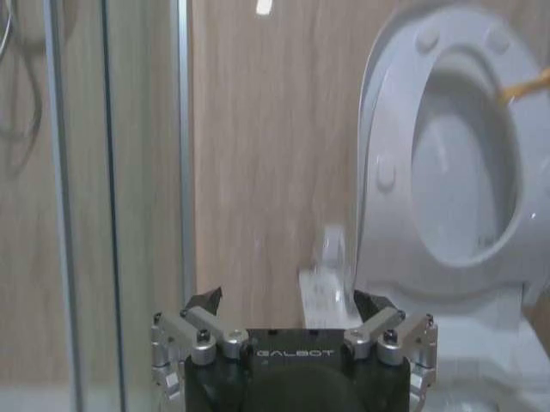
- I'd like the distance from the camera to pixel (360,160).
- I'd estimate 52.2cm.
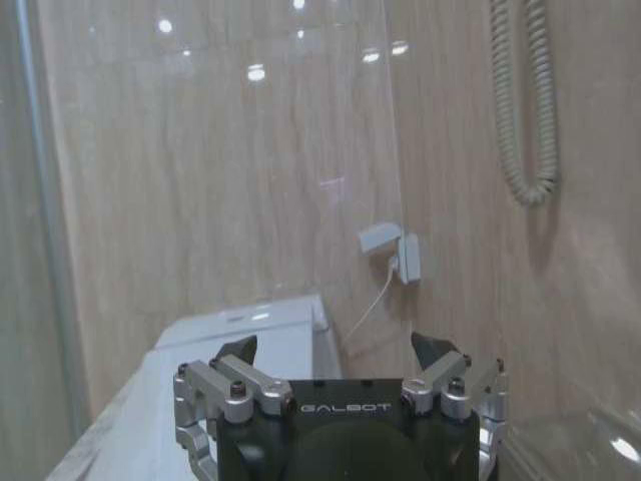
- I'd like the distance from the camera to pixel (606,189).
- I'd estimate 29.4cm.
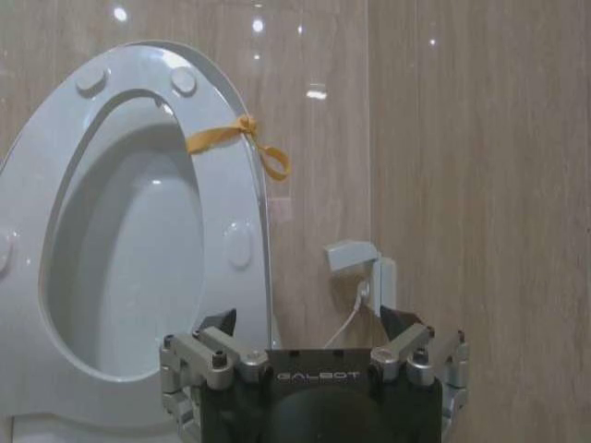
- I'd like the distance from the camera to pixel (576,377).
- I'd estimate 31.1cm.
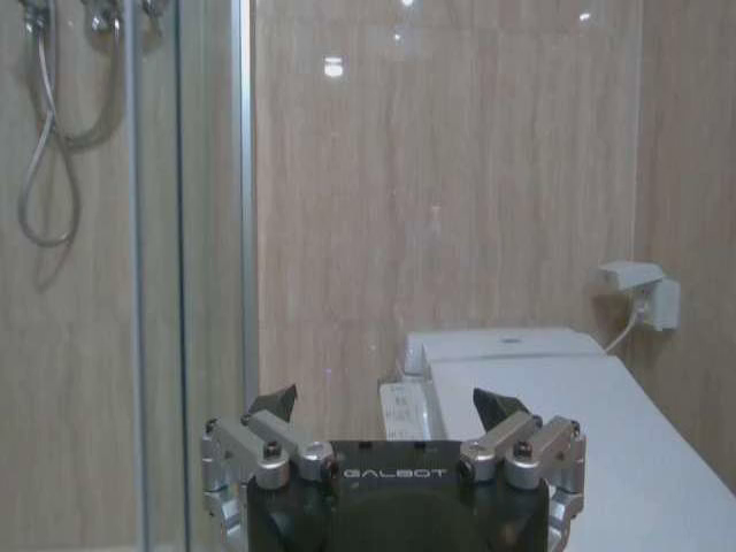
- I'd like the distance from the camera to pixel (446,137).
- I'd estimate 102.2cm.
